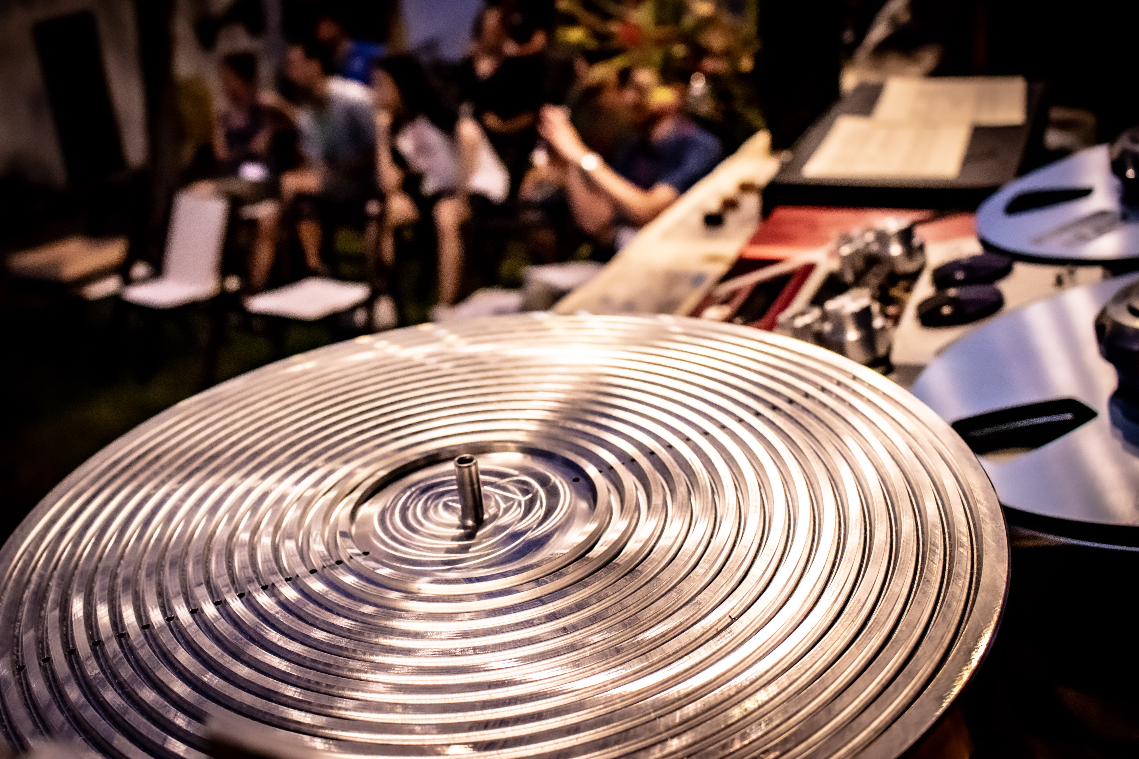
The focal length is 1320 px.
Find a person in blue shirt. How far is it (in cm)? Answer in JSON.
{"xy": [634, 159], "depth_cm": 499.6}
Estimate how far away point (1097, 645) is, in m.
2.098
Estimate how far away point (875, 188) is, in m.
3.106
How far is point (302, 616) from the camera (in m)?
1.969
